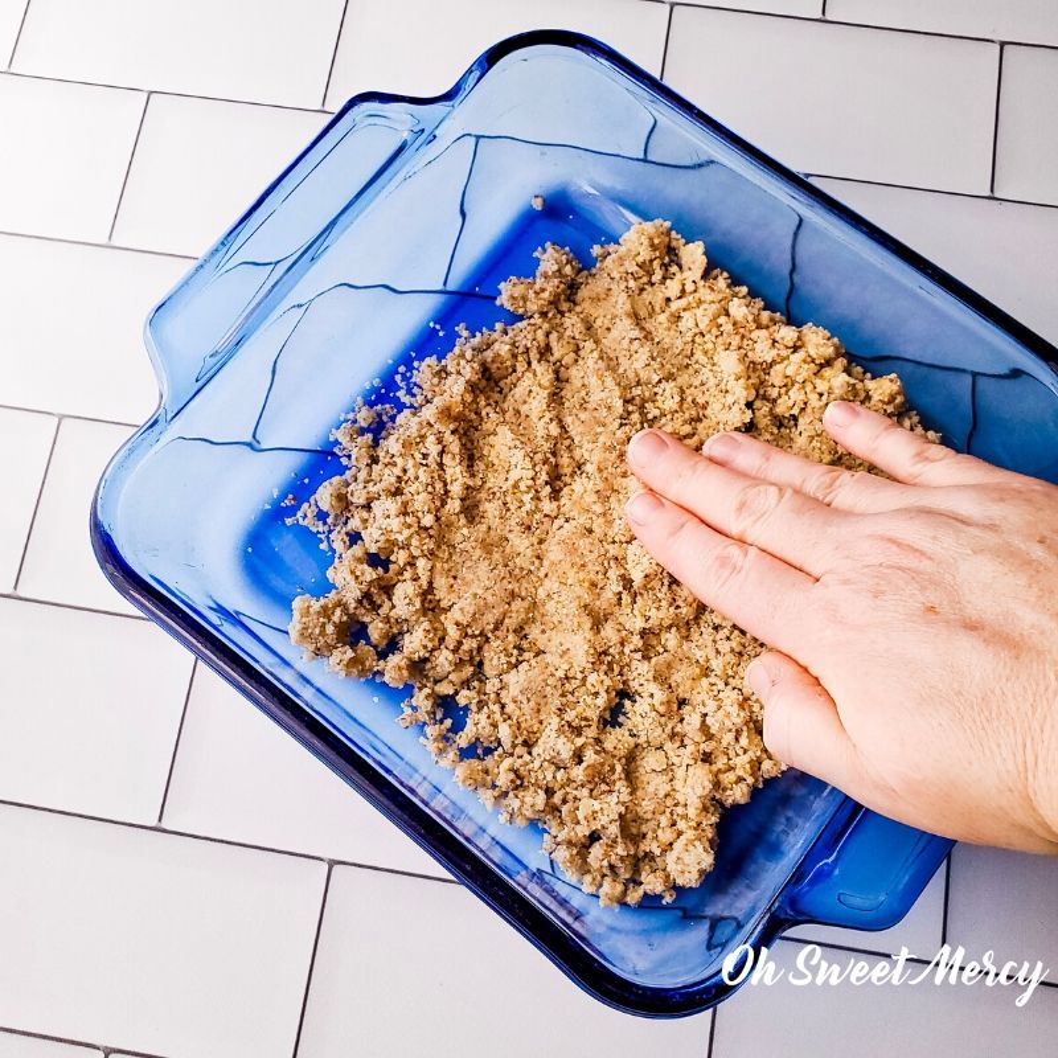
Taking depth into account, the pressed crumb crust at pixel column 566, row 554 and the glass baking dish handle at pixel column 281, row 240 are 146 millimeters apart.
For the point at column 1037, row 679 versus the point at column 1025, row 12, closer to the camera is the point at column 1037, row 679.
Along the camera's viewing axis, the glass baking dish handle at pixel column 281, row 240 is 511 millimeters out.
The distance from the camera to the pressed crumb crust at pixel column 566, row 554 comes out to 489 millimeters.
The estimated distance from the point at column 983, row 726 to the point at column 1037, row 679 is 21 millimeters.
